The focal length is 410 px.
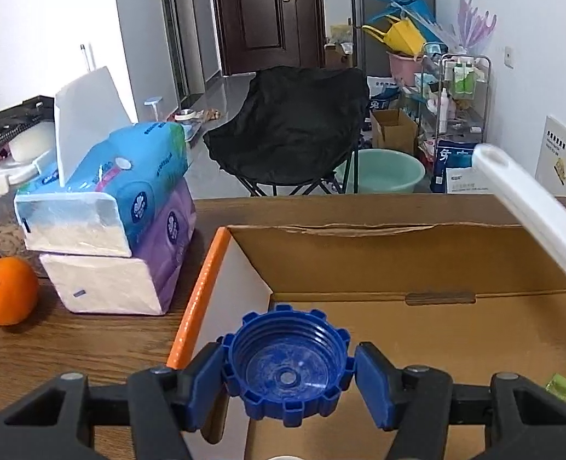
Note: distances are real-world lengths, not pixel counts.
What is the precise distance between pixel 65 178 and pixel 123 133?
0.075 meters

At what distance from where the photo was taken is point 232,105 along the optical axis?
3.376 m

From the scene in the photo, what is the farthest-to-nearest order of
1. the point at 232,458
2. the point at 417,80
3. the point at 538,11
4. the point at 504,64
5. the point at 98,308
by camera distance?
the point at 417,80
the point at 504,64
the point at 538,11
the point at 98,308
the point at 232,458

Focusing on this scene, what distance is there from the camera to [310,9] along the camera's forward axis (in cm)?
394.3

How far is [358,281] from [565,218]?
0.530ft

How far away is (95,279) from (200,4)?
409.5 centimetres

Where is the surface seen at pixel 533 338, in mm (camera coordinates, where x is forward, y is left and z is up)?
(258, -188, -79)

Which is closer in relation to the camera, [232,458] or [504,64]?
[232,458]

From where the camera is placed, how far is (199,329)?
8.41 inches

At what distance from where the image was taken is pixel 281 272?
30.5 centimetres

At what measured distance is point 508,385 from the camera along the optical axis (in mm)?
84

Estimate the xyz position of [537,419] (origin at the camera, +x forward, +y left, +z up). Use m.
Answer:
(0.074, -0.060, -0.043)

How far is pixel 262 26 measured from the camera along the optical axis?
4096 mm

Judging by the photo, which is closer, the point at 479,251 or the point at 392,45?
the point at 479,251

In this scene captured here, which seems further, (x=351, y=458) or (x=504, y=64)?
(x=504, y=64)

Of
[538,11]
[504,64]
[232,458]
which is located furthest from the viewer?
[504,64]

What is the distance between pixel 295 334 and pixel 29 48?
2.979 m

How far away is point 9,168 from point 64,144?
128 mm

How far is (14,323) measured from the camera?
306 millimetres

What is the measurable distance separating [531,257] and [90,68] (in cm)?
266.0

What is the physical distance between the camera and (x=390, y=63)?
2484mm

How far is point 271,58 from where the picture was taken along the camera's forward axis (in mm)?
4305

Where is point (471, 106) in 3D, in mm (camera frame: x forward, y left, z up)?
(1780, -907, 610)
